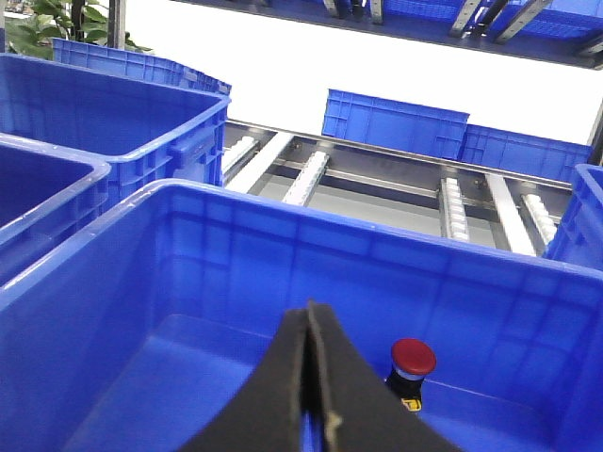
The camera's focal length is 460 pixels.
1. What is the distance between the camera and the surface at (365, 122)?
114.9 cm
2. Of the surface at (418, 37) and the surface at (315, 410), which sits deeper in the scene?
the surface at (418, 37)
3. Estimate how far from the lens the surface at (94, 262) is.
34.6 cm
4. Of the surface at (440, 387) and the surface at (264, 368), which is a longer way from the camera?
the surface at (440, 387)
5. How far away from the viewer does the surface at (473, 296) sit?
40.5 cm
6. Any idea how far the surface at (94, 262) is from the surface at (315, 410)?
29.8 cm
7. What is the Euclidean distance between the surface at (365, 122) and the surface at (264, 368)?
110.7 cm
